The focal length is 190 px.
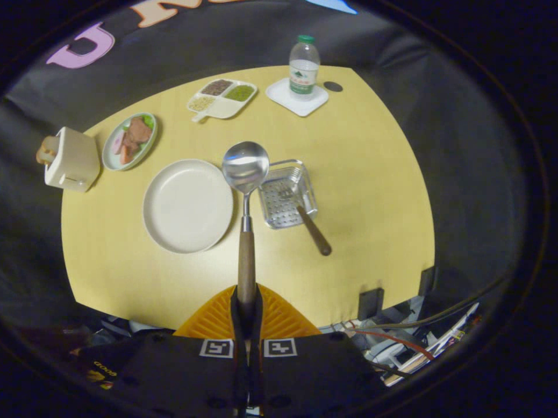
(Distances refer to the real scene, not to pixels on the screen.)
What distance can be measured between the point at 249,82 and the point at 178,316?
27.77 inches

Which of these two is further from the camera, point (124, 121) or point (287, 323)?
point (124, 121)

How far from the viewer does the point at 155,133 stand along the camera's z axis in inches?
14.65

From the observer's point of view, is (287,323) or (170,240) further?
(170,240)

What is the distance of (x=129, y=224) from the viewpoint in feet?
1.12

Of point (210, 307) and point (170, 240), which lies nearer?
point (210, 307)

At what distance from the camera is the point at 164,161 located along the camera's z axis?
0.38 meters

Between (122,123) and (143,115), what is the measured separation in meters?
0.08

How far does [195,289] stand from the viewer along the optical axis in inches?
12.75

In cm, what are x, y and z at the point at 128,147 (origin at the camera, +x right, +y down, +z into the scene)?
(-38.1, -19.6, 35.8)

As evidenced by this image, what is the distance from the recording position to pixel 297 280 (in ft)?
1.10

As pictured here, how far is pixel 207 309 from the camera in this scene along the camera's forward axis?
9.2cm

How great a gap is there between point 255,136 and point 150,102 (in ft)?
1.40

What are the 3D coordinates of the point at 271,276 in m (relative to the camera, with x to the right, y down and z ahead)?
(-0.010, 0.145, 0.336)

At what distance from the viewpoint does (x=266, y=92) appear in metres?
0.40

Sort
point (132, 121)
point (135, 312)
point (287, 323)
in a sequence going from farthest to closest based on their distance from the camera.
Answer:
point (132, 121) > point (135, 312) > point (287, 323)

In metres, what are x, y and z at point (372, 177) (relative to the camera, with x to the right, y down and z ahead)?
(0.201, -0.076, 0.369)

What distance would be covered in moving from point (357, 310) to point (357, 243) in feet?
0.54

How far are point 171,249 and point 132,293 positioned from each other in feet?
0.62

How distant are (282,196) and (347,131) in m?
0.24

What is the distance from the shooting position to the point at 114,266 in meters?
0.32

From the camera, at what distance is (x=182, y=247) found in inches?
13.19

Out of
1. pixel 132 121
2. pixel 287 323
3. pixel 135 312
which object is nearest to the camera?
pixel 287 323
